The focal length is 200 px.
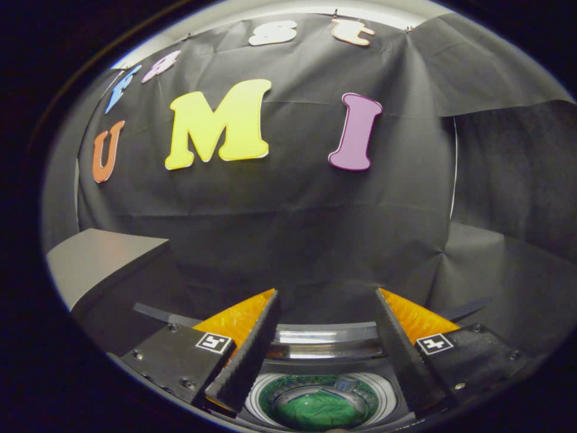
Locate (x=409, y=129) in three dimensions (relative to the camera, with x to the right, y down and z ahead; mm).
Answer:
(375, -338, 496)

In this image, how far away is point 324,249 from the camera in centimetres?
65.1

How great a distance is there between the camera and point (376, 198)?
59.7cm

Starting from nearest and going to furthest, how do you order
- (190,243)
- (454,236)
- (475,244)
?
(475,244)
(454,236)
(190,243)

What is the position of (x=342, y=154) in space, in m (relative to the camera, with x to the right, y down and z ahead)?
(0.157, -0.217, 0.556)

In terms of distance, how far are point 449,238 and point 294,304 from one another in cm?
63.5

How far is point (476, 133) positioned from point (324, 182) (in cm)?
54.2

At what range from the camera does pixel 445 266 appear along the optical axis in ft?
1.60

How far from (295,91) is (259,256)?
62.1cm

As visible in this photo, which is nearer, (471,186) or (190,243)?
(471,186)

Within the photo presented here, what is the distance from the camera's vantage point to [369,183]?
1.931 feet

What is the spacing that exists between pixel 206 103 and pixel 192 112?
56 mm

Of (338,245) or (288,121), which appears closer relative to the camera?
(288,121)

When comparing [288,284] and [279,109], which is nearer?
[279,109]

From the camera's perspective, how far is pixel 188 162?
0.56 meters

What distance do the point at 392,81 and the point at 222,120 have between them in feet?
1.89

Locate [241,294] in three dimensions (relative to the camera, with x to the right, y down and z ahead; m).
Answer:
(-0.195, 0.335, 0.693)

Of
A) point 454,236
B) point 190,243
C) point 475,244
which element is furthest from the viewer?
point 190,243

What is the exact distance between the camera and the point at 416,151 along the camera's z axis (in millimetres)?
502

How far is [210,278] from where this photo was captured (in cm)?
68.2

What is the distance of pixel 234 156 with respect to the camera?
0.55 m

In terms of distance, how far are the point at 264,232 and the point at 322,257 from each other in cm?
22.1

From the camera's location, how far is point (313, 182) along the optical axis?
58.8cm
